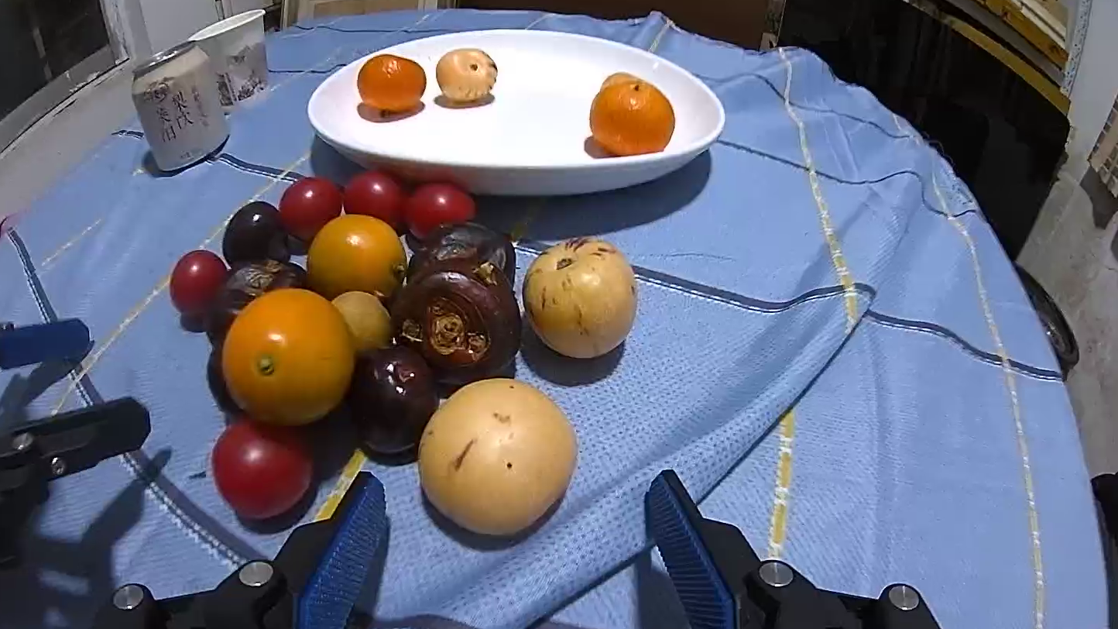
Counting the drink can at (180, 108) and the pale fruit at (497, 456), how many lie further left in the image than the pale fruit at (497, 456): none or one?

one

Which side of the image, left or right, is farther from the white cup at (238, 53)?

right

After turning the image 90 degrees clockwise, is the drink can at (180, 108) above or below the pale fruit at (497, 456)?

above

